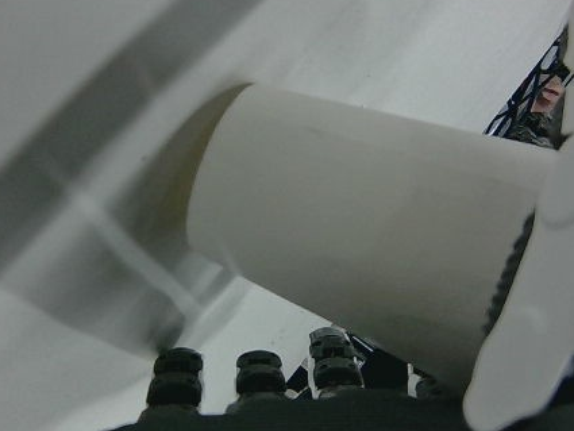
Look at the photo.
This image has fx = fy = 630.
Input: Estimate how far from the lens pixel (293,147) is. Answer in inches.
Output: 6
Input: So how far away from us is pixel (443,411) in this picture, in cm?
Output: 11
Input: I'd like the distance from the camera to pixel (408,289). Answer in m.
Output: 0.13
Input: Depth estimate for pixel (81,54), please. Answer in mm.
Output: 135
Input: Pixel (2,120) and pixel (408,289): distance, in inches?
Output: 4
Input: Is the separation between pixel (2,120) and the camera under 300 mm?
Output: yes
